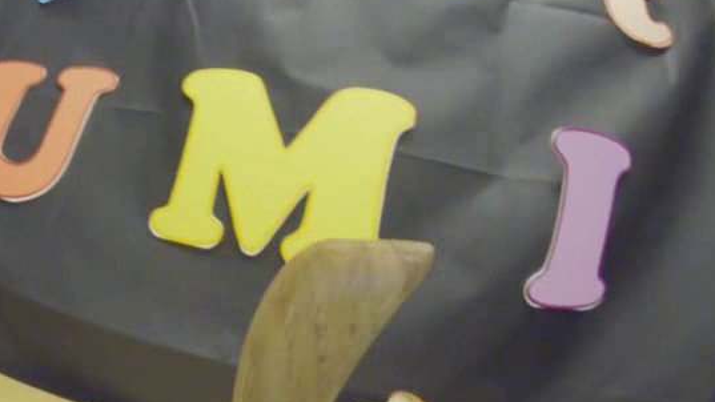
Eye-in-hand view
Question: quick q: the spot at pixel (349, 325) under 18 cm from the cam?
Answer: yes

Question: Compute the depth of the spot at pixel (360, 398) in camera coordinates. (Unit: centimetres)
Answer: approx. 55.4 cm

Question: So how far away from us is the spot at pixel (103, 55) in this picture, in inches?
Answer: approx. 26.0 in

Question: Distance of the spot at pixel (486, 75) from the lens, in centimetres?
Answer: approx. 64.7 cm

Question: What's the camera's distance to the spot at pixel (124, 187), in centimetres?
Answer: approx. 60.0 cm

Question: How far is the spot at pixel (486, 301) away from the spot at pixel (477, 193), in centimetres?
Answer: approx. 16.6 cm

